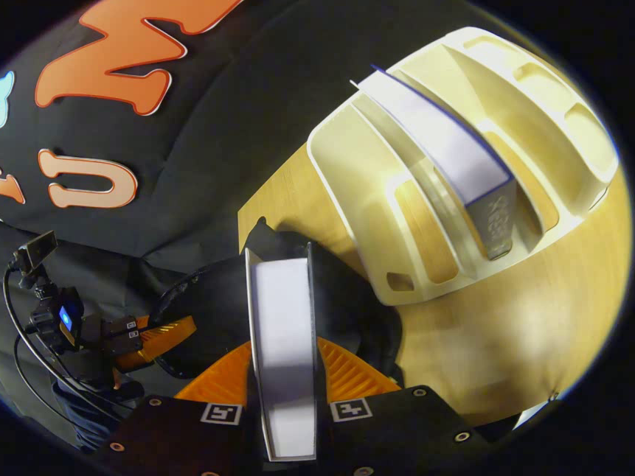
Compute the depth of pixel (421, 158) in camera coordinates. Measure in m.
0.331 m
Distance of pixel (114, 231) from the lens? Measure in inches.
23.1 in
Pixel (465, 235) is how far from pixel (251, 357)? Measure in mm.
309 mm
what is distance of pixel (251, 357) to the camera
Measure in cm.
10.8 cm
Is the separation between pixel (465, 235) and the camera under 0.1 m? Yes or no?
no
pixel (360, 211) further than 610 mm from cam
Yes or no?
no
